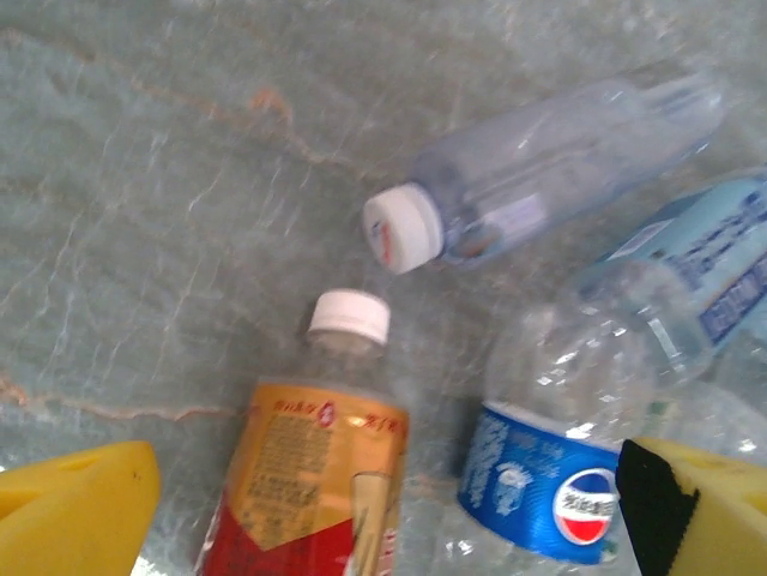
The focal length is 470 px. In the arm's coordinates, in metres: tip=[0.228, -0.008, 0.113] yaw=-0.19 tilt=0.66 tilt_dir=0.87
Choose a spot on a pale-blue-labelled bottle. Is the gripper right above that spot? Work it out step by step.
Pale-blue-labelled bottle: at (707, 257)
Where the gripper would land: (323, 423)
Error right in the picture ~ 0.162 m
Error up in the picture ~ 0.058 m
Picture right, in the arm's axes = (cos(yaw), sin(yaw)) = (cos(-0.19), sin(-0.19)) = (0.982, -0.189)
Picture up, in the arm's axes = (-sin(yaw), cos(yaw)) = (0.189, 0.982)
Move = error right * picture right + error up * picture up = 0.162 * (0.982, -0.189) + 0.058 * (0.189, 0.982) = (0.170, 0.026) m
New position = tip + move = (0.228, -0.008) + (0.170, 0.026) = (0.398, 0.018) m
Length of the move = sqrt(0.170**2 + 0.026**2) = 0.172 m
Lined up (within 0.02 m)? 0.172 >= 0.02, so no
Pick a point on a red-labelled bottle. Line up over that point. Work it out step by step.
Red-labelled bottle: at (314, 480)
Where the gripper would land: (323, 423)
Error right in the picture ~ -0.003 m
Error up in the picture ~ -0.016 m
Picture right, in the arm's axes = (cos(yaw), sin(yaw)) = (cos(-0.19), sin(-0.19)) = (0.982, -0.189)
Picture up, in the arm's axes = (-sin(yaw), cos(yaw)) = (0.189, 0.982)
Move = error right * picture right + error up * picture up = -0.003 * (0.982, -0.189) + (-0.016) * (0.189, 0.982) = (-0.006, -0.015) m
New position = tip + move = (0.228, -0.008) + (-0.006, -0.015) = (0.222, -0.023) m
Length of the move = sqrt((-0.006)**2 + (-0.015)**2) = 0.016 m
Already lined up (within 0.02 m)? 0.016 < 0.02, so yes
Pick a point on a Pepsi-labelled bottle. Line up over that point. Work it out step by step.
Pepsi-labelled bottle: at (545, 474)
Where the gripper would land: (323, 423)
Error right in the picture ~ 0.079 m
Error up in the picture ~ -0.023 m
Picture right, in the arm's axes = (cos(yaw), sin(yaw)) = (cos(-0.19), sin(-0.19)) = (0.982, -0.189)
Picture up, in the arm's axes = (-sin(yaw), cos(yaw)) = (0.189, 0.982)
Move = error right * picture right + error up * picture up = 0.079 * (0.982, -0.189) + (-0.023) * (0.189, 0.982) = (0.073, -0.038) m
New position = tip + move = (0.228, -0.008) + (0.073, -0.038) = (0.301, -0.046) m
Length of the move = sqrt(0.073**2 + (-0.038)**2) = 0.082 m
Already lined up (within 0.02 m)? 0.082 >= 0.02, so no
